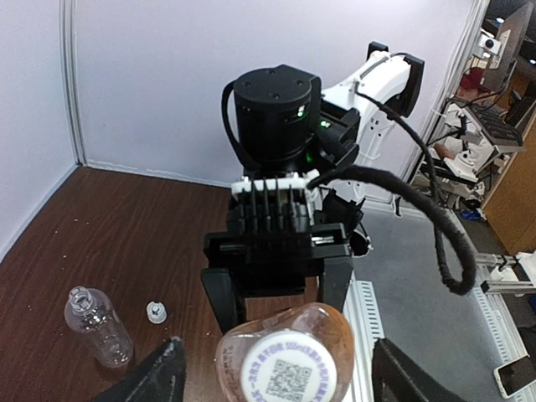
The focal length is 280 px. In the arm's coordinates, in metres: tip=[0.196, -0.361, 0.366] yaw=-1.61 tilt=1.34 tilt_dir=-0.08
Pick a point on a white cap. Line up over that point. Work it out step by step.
White cap: pixel (287, 366)
Going straight down, the gripper lands at: (278, 355)
Offset right in the picture ≈ 0.001 m
Offset up in the picture ≈ -0.009 m
Picture right, in the arm's axes = (cos(yaw), sin(yaw)) = (cos(-1.61), sin(-1.61)) = (-0.039, -0.999)
Picture up, in the arm's axes = (-sin(yaw), cos(yaw)) = (0.999, -0.039)
Move = offset right × picture right + offset up × picture up = 0.001 × (-0.039, -0.999) + (-0.009) × (0.999, -0.039) = (-0.009, -0.001) m
New position = tip + move = (0.196, -0.361) + (-0.009, -0.001) = (0.187, -0.362) m
Distance to move = √((-0.009)² + (-0.001)²) = 0.009 m
Lined up before the move (within 0.02 m)? 0.009 < 0.02, so yes
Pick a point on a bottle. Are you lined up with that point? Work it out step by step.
Bottle: pixel (92, 317)
Going straight down, the gripper lands at: (278, 355)
Offset right in the picture ≈ -0.193 m
Offset up in the picture ≈ 0.093 m
Picture right, in the arm's axes = (cos(yaw), sin(yaw)) = (cos(-1.61), sin(-1.61)) = (-0.039, -0.999)
Picture up, in the arm's axes = (-sin(yaw), cos(yaw)) = (0.999, -0.039)
Move = offset right × picture right + offset up × picture up = -0.193 × (-0.039, -0.999) + 0.093 × (0.999, -0.039) = (0.100, 0.189) m
New position = tip + move = (0.196, -0.361) + (0.100, 0.189) = (0.296, -0.172) m
Distance to move = √(0.100² + 0.189²) = 0.214 m
Lined up (within 0.02 m)? 0.214 ≥ 0.02, so no
